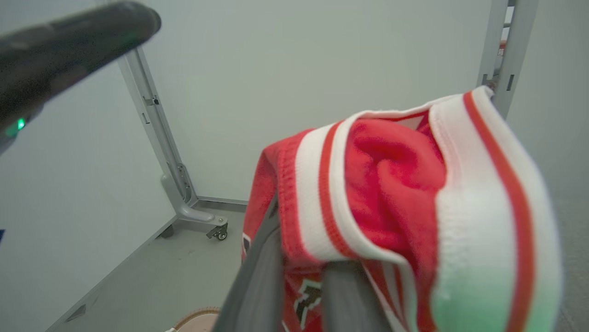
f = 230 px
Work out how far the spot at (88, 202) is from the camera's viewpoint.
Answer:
~21.8 in
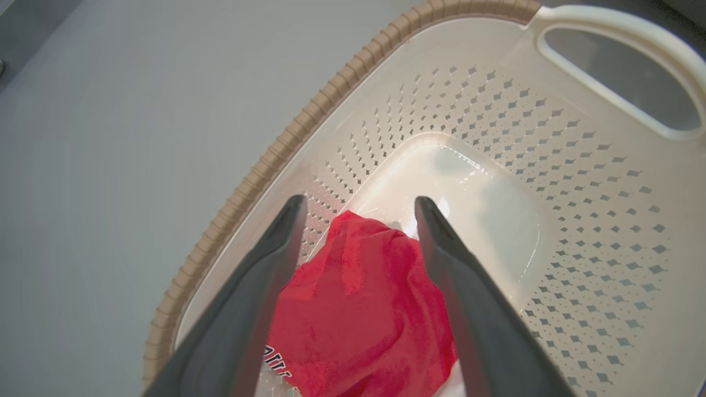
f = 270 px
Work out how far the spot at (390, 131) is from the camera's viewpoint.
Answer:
~8.7 in
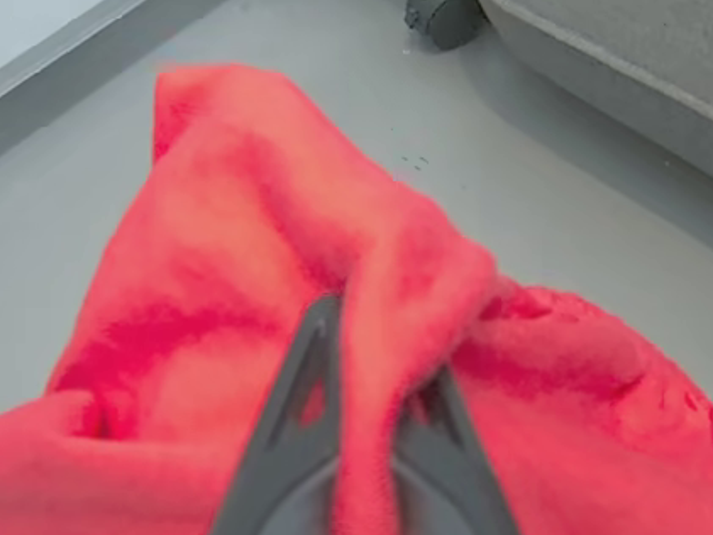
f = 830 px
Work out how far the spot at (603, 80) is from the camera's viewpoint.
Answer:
~19.3 in
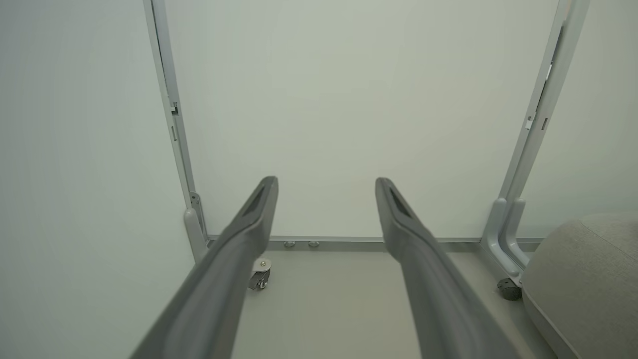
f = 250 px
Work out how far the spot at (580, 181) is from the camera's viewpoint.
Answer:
~28.4 in
